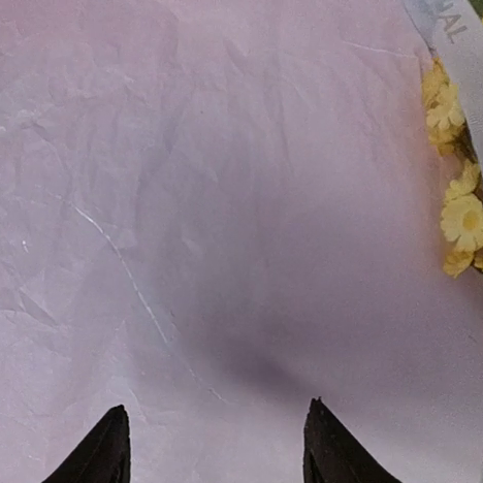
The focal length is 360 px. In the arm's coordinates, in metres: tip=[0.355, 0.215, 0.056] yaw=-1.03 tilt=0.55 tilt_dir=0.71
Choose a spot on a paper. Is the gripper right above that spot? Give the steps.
Paper: pixel (165, 206)
Spot straight below the gripper: (227, 382)
Gap right in the image ≈ -0.024 m
Gap up in the image ≈ 0.072 m
Image right, in the arm's axes = (cos(yaw), sin(yaw)) = (cos(-1.03), sin(-1.03)) = (0.515, -0.857)
Image up, in the arm's axes = (-sin(yaw), cos(yaw)) = (0.857, 0.515)
Move = gap right × image right + gap up × image up = -0.024 × (0.515, -0.857) + 0.072 × (0.857, 0.515) = (0.049, 0.058) m
Goal = tip + move = (0.355, 0.215) + (0.049, 0.058) = (0.404, 0.273) m
Length of the move = √(0.049² + 0.058²) = 0.076 m
Lined up (within 0.02 m)? 0.076 ≥ 0.02, so no
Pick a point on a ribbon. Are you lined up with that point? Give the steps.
Ribbon: pixel (450, 25)
Spot straight below the gripper: (227, 382)
Gap right in the image ≈ 0.097 m
Gap up in the image ≈ 0.141 m
Image right, in the arm's axes = (cos(yaw), sin(yaw)) = (cos(-1.03), sin(-1.03)) = (0.515, -0.857)
Image up, in the arm's axes = (-sin(yaw), cos(yaw)) = (0.857, 0.515)
Move = gap right × image right + gap up × image up = 0.097 × (0.515, -0.857) + 0.141 × (0.857, 0.515) = (0.171, -0.011) m
Goal = tip + move = (0.355, 0.215) + (0.171, -0.011) = (0.526, 0.204) m
Length of the move = √(0.171² + (-0.011)²) = 0.171 m
Lined up (within 0.02 m)? 0.171 ≥ 0.02, so no
